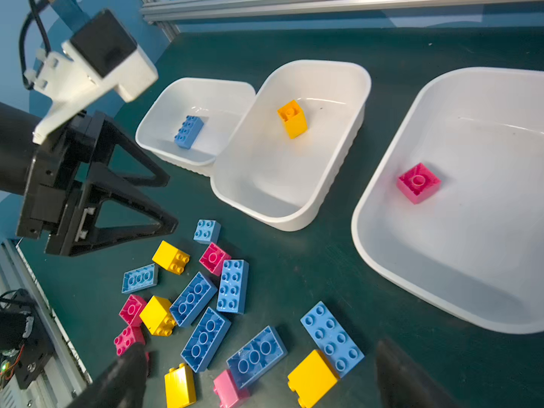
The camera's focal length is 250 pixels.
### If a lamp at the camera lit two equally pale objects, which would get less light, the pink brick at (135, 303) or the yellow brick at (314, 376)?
the pink brick

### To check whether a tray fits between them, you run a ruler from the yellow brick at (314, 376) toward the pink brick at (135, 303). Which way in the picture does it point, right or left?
left

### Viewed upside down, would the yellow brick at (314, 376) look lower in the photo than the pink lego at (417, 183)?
no

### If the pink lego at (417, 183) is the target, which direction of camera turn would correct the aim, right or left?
right

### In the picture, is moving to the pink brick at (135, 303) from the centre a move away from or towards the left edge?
towards

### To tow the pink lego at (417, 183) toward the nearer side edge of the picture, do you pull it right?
yes

